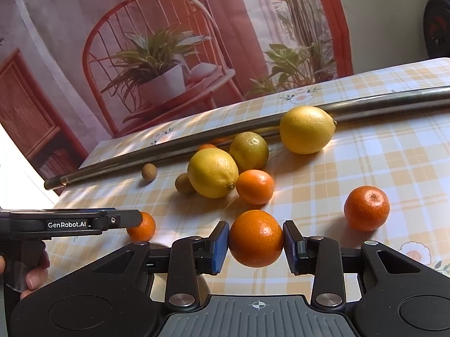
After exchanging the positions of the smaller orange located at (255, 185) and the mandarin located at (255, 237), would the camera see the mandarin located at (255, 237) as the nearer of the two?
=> no
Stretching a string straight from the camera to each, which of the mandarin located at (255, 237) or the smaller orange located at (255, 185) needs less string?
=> the mandarin
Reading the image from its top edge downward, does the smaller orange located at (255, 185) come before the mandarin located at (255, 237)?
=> yes
